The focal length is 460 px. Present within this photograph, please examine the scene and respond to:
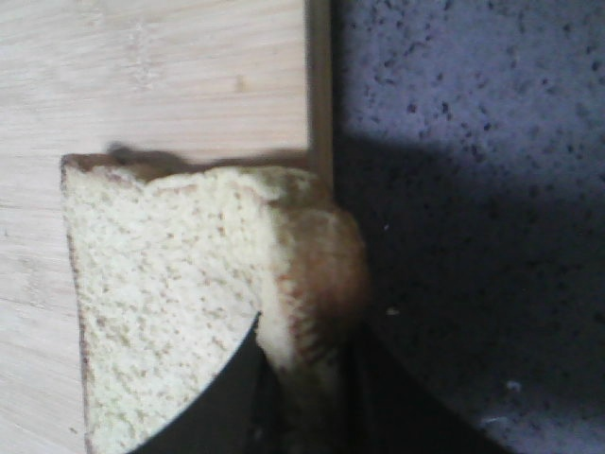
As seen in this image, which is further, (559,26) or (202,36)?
(202,36)

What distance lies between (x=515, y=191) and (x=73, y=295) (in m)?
0.17

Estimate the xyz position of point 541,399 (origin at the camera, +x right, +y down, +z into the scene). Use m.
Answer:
(0.065, 0.050, 0.127)

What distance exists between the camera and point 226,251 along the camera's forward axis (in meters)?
0.12

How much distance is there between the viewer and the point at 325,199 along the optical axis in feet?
0.36

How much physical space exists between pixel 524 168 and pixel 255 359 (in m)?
0.08

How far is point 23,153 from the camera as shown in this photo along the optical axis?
19.4 cm

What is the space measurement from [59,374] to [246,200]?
0.15 metres

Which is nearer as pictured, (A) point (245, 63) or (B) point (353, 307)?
(B) point (353, 307)

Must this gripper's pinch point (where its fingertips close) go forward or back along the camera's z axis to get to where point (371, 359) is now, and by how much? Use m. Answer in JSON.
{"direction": "back", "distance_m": 0.030}

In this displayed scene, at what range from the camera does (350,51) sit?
0.451 feet

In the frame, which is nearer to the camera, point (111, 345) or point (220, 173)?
point (220, 173)

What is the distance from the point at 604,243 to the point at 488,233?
0.087 ft

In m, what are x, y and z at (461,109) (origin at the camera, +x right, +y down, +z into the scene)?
(0.044, -0.029, 0.125)

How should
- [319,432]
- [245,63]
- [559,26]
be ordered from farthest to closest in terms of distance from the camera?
[245,63]
[559,26]
[319,432]

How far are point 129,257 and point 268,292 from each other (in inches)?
2.89

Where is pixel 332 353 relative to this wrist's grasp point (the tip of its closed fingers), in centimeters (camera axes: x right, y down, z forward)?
(0.3, -0.7, -3.2)

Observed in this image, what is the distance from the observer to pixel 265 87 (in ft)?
0.44

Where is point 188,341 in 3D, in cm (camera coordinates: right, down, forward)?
(-3.3, 3.7, 13.7)

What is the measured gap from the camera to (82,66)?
16.8 cm

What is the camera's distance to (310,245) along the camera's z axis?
84 millimetres

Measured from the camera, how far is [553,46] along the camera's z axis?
0.372ft

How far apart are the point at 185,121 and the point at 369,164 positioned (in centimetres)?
6.0

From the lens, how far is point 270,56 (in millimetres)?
131

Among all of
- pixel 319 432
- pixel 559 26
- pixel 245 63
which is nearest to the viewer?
pixel 319 432

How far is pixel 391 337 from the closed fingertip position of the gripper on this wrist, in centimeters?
3.9

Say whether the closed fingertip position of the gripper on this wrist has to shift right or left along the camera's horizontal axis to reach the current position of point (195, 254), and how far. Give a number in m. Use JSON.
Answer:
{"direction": "left", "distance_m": 0.032}
